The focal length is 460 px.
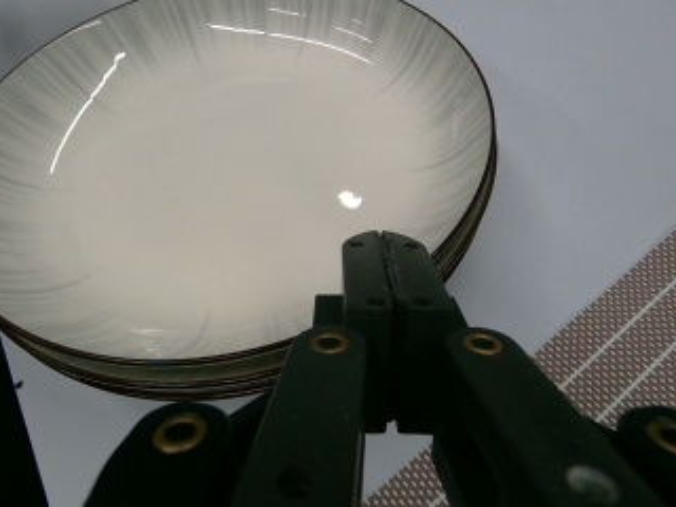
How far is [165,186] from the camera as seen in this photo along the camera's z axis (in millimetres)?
190

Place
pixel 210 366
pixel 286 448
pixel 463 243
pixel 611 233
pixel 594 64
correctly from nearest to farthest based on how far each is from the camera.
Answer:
pixel 286 448 → pixel 210 366 → pixel 463 243 → pixel 611 233 → pixel 594 64

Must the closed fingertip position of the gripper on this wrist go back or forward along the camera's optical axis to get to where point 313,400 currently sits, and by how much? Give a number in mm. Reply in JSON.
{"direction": "back", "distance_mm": 53}

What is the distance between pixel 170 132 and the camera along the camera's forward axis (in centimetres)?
20.3

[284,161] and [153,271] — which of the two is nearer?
[153,271]

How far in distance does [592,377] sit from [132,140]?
7.80 inches

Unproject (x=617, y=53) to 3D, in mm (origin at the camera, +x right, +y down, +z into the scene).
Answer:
(140, -100, 227)

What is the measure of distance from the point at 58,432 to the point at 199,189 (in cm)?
9.9

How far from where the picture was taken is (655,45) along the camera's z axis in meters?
0.229

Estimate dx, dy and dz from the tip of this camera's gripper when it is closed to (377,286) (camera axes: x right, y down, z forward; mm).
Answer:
(-2, -2, -26)

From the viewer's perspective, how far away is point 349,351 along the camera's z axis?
69 mm

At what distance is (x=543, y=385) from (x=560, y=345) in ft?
0.310

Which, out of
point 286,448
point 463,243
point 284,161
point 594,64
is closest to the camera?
point 286,448

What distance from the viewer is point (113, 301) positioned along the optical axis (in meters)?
0.160

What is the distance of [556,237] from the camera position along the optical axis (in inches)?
6.59

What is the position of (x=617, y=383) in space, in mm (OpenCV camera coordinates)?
(83, 38, 135)

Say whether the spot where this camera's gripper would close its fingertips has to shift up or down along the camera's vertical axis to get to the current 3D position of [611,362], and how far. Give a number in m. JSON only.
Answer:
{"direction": "down", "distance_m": 0.025}

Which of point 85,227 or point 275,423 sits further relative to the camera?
point 85,227

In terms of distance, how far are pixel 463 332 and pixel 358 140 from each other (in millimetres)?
131

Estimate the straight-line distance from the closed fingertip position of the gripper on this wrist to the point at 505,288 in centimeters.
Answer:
6.7

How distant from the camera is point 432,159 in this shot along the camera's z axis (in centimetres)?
16.8

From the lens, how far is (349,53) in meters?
0.201

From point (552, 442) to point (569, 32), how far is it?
256 millimetres

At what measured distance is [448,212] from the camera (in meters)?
0.144

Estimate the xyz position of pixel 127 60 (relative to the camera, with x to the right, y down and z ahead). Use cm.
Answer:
(-9.3, -8.5, 20.2)

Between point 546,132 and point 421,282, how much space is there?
0.489 feet
